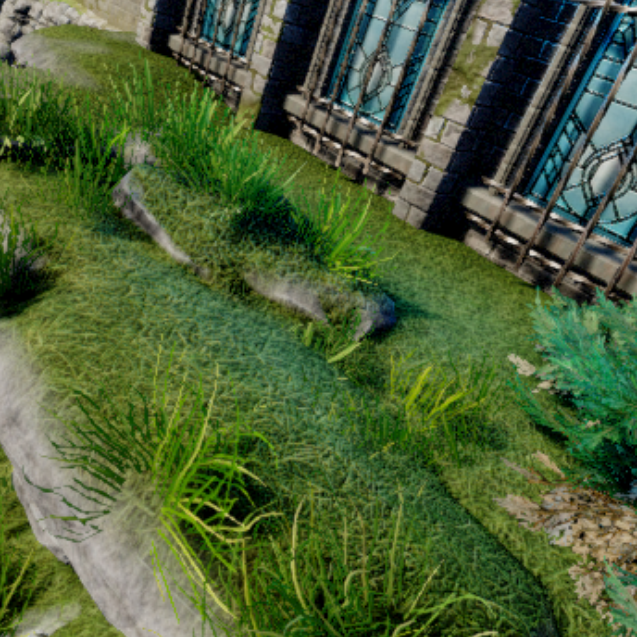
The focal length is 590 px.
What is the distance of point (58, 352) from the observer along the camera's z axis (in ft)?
10.9

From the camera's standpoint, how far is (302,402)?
3520 mm

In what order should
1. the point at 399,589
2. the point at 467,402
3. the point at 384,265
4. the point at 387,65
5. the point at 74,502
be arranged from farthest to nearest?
1. the point at 387,65
2. the point at 384,265
3. the point at 467,402
4. the point at 74,502
5. the point at 399,589

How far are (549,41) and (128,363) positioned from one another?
16.7ft

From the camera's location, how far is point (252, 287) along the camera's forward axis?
4565 mm

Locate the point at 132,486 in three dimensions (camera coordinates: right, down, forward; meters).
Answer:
(-0.93, 0.81, 2.89)

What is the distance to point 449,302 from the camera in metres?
5.40

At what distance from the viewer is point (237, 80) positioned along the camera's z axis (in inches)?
336

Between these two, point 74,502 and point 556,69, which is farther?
point 556,69

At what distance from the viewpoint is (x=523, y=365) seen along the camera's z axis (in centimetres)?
467

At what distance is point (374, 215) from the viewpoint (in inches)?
262

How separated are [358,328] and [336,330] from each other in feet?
1.03

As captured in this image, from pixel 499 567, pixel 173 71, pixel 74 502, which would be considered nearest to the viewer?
pixel 74 502

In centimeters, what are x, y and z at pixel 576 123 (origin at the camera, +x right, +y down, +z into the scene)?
(247, -192, 592)

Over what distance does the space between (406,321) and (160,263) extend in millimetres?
2037

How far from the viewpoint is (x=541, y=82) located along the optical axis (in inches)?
232

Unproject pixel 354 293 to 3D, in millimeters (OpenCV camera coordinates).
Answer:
(258, -212, 4667)

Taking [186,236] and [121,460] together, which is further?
[186,236]

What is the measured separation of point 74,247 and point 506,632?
3484 mm

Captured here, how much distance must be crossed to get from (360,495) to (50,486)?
1580 mm

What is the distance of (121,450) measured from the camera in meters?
2.99

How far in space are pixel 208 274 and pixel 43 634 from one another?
249cm

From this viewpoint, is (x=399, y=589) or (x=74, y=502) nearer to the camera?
(x=399, y=589)
